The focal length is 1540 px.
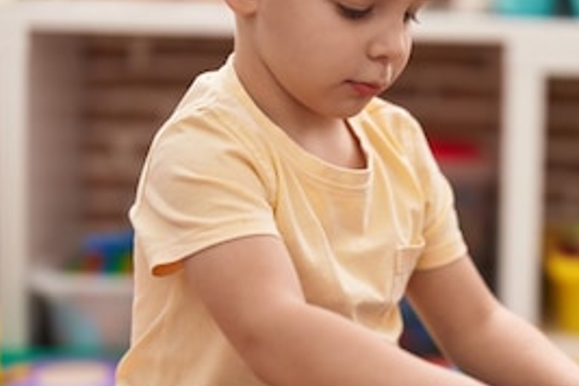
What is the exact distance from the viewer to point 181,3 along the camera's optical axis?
7.31ft

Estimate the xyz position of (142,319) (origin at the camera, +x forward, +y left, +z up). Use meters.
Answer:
(1.12, 0.11, -0.09)

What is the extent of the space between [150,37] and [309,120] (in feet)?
4.92

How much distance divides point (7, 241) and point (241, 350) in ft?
4.03

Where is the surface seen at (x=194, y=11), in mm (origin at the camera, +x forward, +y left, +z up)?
(2140, 129, 247)

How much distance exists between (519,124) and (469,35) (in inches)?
5.5

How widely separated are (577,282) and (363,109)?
1138 mm

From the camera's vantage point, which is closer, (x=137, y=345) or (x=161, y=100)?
(x=137, y=345)

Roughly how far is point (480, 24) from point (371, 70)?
1071mm

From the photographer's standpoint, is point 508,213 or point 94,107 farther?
point 94,107

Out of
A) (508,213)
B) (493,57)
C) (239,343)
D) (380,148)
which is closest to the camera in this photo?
(239,343)

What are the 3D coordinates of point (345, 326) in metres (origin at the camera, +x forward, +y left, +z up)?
(0.97, -0.04, -0.08)

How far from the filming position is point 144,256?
1090 millimetres

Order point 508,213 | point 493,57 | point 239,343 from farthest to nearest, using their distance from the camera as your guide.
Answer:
point 493,57 > point 508,213 > point 239,343

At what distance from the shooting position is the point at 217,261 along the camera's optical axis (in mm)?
1011

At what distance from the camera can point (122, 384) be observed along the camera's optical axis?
116 cm

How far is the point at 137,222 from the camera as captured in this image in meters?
1.08

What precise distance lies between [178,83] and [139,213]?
1.54 m

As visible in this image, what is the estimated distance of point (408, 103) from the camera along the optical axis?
2566 millimetres

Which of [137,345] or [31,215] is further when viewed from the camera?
[31,215]

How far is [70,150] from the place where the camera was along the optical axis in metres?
2.51

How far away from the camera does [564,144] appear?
2561mm

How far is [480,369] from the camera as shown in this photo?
1209 millimetres
